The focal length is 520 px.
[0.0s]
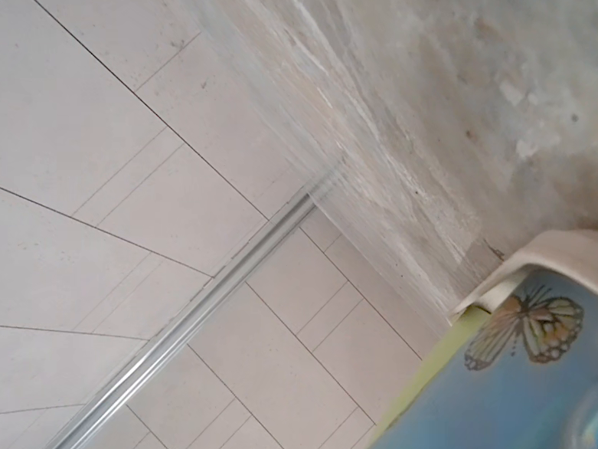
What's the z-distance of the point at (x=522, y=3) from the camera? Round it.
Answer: 8 centimetres.
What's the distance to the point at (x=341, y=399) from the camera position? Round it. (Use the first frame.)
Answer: Approximately 81 centimetres.
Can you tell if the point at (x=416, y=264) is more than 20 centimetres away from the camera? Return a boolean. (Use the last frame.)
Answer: true
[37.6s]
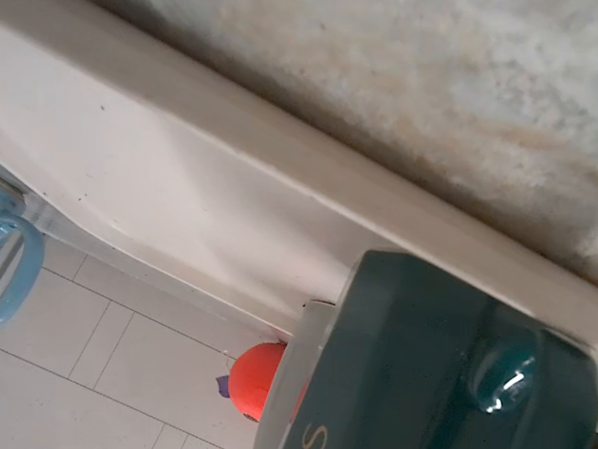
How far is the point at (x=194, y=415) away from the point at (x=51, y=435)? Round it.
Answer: Roughly 19 centimetres.
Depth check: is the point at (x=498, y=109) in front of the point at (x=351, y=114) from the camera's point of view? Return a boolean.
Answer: true
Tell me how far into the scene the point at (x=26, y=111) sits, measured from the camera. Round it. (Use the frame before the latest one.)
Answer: Looks like 45 centimetres.
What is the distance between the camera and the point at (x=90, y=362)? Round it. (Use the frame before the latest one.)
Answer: It's about 79 centimetres away.
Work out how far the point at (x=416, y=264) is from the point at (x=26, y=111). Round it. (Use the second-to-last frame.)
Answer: I get 30 centimetres.
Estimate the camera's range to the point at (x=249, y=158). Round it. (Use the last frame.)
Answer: 10 centimetres from the camera.
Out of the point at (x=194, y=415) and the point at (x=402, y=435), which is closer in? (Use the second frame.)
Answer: The point at (x=402, y=435) sits closer.
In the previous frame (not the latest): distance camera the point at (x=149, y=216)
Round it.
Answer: 64 centimetres.
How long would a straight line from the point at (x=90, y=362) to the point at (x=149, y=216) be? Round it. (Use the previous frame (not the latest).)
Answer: Straight line: 27 centimetres.
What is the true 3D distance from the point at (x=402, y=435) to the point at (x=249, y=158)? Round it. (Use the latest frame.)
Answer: 7 centimetres
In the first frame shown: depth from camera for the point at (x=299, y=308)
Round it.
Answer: About 86 centimetres.
